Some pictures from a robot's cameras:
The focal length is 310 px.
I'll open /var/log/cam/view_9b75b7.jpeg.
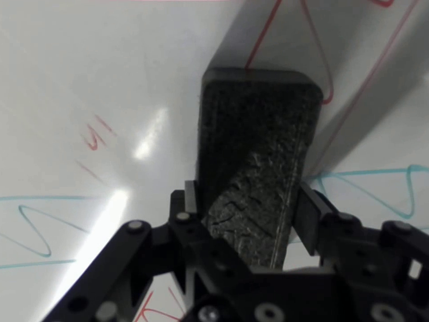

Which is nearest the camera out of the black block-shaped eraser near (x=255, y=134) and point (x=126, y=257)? point (x=126, y=257)
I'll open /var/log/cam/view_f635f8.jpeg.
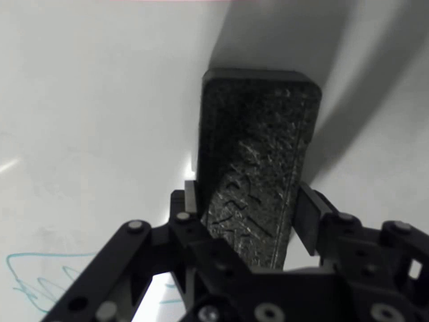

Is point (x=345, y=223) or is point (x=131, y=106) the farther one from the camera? point (x=131, y=106)
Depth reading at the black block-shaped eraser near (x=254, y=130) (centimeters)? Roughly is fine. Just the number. 14
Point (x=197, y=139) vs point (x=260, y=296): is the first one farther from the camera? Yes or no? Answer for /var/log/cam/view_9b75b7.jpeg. yes
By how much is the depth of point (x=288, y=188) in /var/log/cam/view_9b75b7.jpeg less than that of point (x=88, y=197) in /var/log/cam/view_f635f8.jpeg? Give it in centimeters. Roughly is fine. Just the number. 5
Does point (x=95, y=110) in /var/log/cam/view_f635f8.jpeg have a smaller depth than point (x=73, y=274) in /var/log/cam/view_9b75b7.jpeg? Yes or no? yes
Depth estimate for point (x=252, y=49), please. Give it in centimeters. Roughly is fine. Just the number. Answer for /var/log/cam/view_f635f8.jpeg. 16
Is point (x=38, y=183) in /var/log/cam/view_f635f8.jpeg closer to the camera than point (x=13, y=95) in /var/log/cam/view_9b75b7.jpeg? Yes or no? no
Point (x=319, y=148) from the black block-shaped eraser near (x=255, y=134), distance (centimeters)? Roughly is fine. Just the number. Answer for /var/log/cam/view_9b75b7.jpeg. 5
